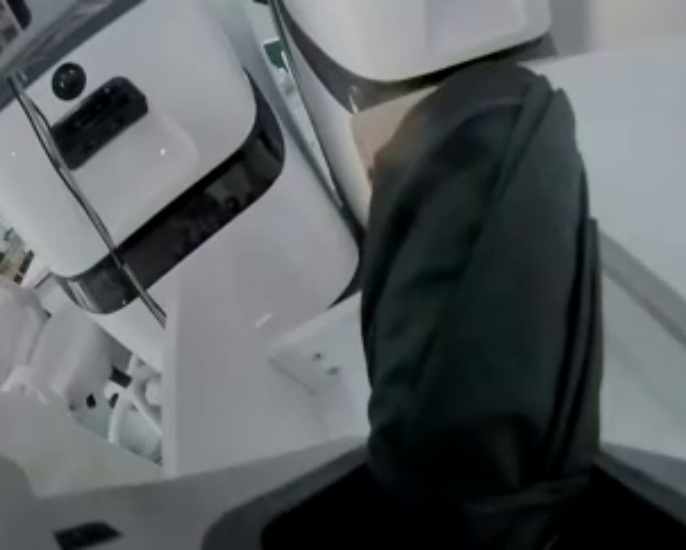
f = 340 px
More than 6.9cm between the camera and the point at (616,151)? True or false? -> true
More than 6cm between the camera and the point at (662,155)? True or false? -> true
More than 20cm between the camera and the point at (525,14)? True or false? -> true
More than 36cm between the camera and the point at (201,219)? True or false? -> true
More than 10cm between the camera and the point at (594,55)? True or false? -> true
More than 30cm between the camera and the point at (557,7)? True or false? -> true
